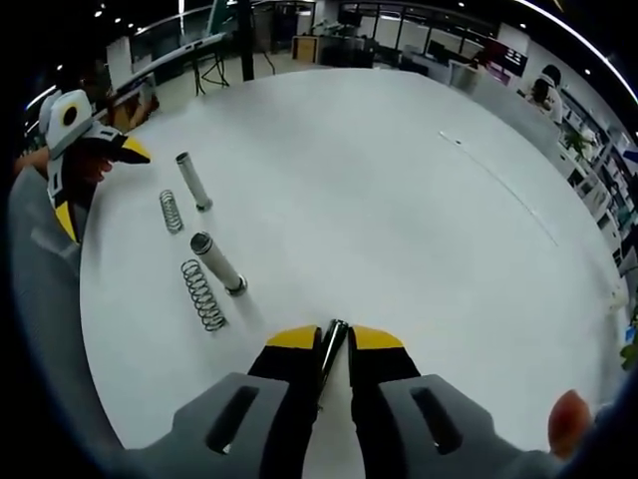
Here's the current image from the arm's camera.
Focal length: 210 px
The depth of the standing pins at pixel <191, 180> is 14.2 cm.
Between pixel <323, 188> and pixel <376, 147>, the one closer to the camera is pixel <323, 188>.
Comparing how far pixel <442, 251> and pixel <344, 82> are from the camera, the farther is pixel <344, 82>.
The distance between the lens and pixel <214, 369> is 10.1 cm.
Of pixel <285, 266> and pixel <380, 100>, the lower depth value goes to pixel <285, 266>.
